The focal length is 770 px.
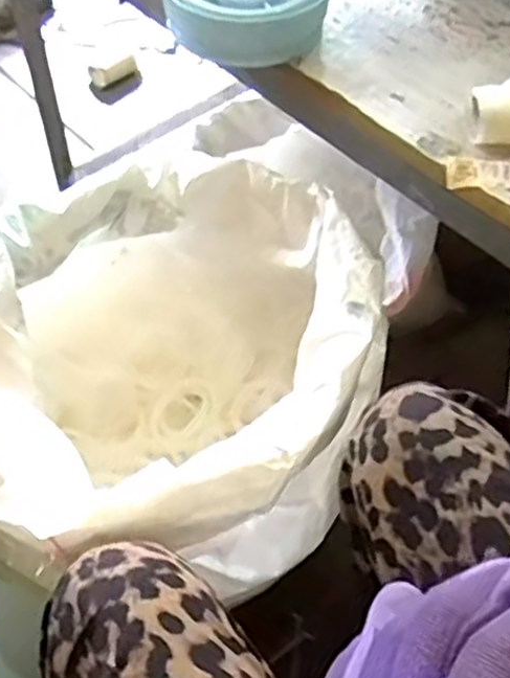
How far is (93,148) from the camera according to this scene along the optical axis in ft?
5.067

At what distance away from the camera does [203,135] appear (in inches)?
41.90

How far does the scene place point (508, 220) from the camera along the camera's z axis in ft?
1.971

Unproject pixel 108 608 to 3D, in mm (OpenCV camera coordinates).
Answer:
(-86, 158, 445)

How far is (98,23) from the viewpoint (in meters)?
1.700

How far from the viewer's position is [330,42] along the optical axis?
28.54 inches

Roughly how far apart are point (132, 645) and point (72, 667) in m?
0.043

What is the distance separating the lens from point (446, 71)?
27.46 inches

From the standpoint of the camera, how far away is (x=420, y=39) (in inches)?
28.25

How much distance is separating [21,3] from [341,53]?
58.4 centimetres

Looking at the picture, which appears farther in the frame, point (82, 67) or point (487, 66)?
point (82, 67)

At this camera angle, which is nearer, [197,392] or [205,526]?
[205,526]

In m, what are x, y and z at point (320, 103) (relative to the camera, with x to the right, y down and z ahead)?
(0.059, -0.211, 0.692)

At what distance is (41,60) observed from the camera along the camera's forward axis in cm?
113.6

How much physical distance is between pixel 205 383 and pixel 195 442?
6.3cm

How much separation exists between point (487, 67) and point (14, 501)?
1.792ft

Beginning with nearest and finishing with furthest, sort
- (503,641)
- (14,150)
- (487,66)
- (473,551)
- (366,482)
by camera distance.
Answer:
1. (503,641)
2. (473,551)
3. (366,482)
4. (487,66)
5. (14,150)

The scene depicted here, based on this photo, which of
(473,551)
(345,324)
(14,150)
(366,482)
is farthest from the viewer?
(14,150)

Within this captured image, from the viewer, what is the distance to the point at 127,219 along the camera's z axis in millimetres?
691

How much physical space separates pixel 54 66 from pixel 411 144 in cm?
121.1

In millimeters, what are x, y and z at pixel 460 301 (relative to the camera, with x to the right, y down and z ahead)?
(340, -62, 1296)

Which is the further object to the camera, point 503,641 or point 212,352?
point 212,352

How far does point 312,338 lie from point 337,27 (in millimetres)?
307
